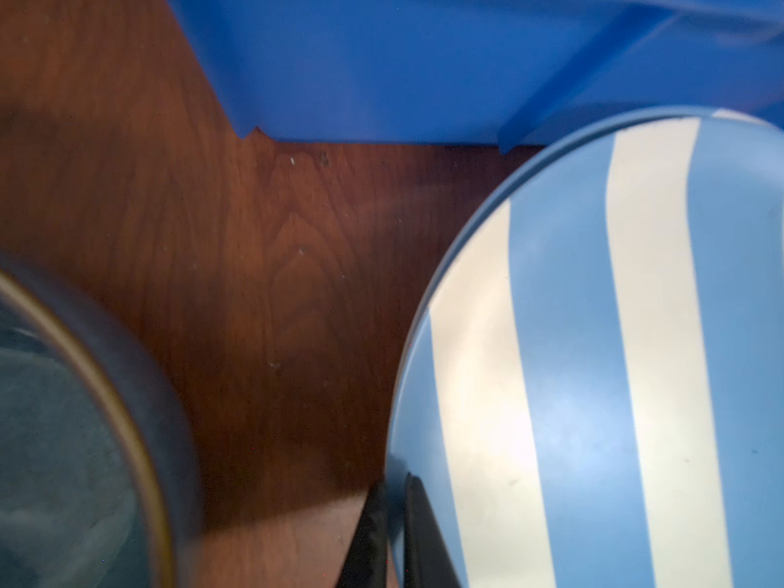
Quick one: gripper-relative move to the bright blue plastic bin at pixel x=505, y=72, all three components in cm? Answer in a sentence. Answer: The displacement from the fingertips to the bright blue plastic bin in the end-effector frame is 2.9 cm right, 10.0 cm up and 4.0 cm forward.
